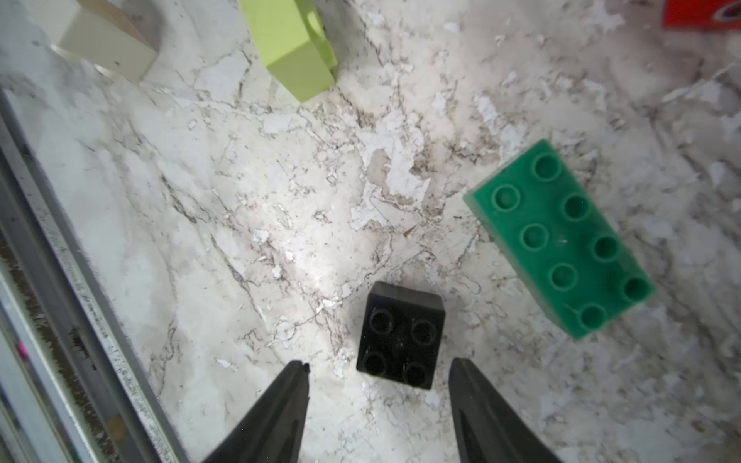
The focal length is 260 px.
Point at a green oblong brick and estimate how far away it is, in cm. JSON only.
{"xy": [561, 240], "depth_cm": 9.4}
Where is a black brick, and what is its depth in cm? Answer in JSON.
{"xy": [400, 332], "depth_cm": 10.2}
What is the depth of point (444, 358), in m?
0.121
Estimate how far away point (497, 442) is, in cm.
6.8
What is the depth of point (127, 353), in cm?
17.2
